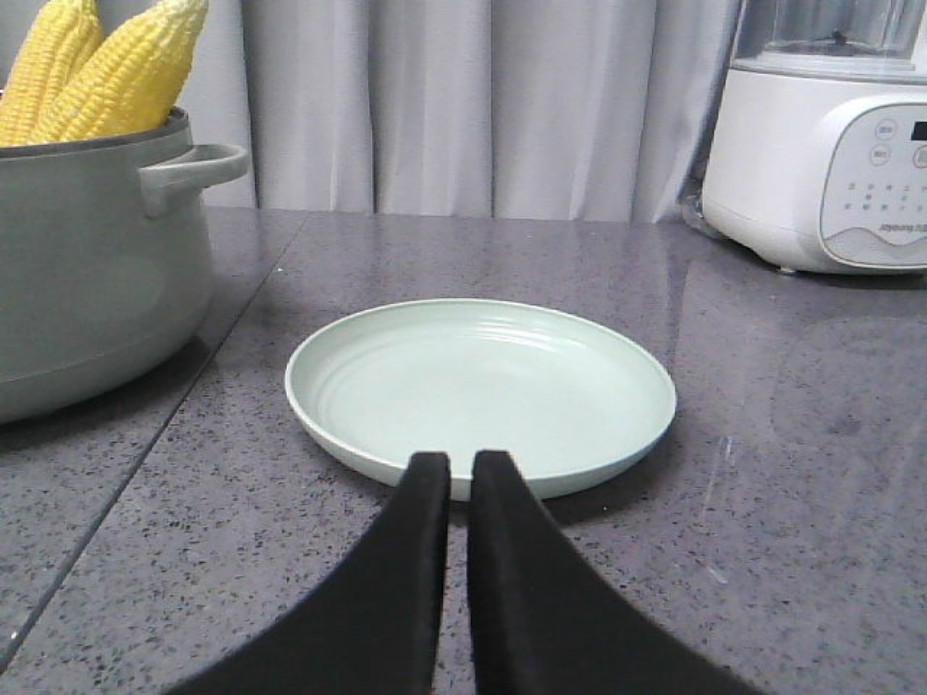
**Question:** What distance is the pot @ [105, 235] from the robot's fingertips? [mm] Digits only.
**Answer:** 277

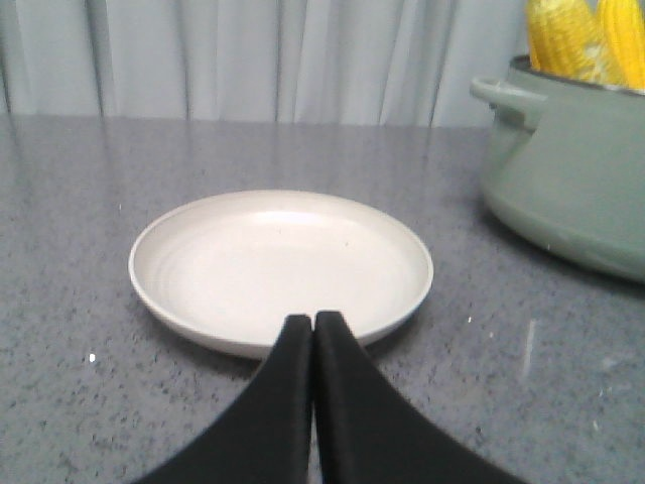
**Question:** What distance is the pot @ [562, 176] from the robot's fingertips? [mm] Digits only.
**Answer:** 297

